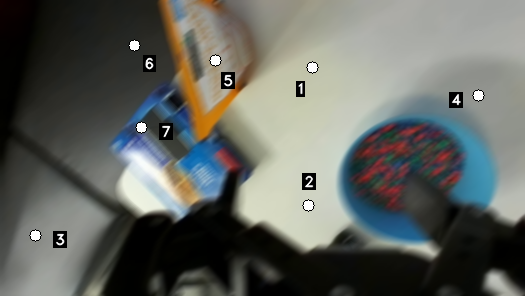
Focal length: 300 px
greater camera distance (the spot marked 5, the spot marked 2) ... spot marked 2
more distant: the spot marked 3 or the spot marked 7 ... spot marked 3
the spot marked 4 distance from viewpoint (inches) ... 14.7
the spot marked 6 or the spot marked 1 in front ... spot marked 1
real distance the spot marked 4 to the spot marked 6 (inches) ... 29.2
